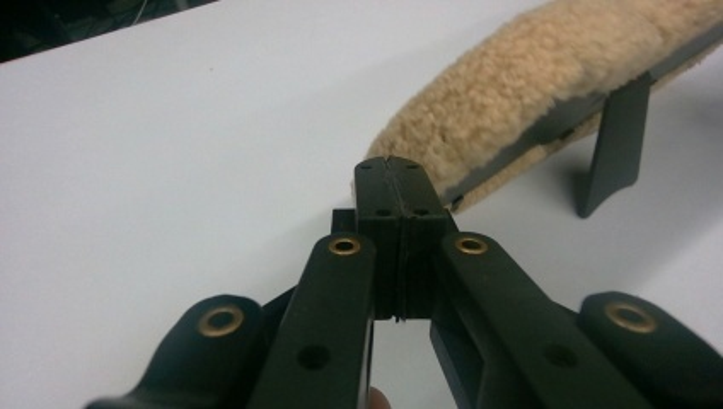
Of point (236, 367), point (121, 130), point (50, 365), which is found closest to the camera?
point (236, 367)

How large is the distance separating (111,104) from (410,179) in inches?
11.13

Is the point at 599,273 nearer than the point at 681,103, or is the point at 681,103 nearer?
the point at 599,273

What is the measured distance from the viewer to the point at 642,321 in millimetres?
60

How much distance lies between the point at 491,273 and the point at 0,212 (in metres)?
0.294

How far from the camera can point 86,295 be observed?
19.6cm

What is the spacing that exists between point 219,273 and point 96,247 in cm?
7.7

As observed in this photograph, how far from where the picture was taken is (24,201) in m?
0.232

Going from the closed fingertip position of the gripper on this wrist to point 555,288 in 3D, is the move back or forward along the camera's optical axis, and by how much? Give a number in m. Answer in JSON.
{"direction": "forward", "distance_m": 0.086}

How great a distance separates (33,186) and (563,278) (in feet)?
1.080

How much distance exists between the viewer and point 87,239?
21.6 centimetres

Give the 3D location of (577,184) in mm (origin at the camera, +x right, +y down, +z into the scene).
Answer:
(136, -13, 233)

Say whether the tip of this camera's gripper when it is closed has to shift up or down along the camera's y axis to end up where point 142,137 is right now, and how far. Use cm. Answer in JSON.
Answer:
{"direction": "up", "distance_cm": 4.4}

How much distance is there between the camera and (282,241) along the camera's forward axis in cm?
21.4

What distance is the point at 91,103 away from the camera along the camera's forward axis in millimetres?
286

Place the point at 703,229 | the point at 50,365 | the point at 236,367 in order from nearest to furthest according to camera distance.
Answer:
the point at 236,367
the point at 50,365
the point at 703,229

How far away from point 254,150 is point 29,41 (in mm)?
1897

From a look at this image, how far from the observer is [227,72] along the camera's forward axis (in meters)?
0.305

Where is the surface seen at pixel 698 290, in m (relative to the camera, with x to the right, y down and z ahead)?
(0.175, 0.045, 0.192)

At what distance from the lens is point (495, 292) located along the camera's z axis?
6.5 cm

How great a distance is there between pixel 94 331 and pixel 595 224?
0.280 m

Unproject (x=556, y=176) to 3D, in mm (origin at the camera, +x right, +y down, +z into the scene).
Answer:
(126, -18, 238)

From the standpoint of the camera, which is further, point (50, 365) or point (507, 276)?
point (50, 365)

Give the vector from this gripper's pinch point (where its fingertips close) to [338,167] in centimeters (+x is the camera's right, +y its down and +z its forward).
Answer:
(-2.0, -2.0, 13.7)

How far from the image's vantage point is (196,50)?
324mm

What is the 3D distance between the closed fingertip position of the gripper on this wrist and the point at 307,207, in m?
0.126

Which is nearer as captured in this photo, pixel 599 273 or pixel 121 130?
pixel 599 273
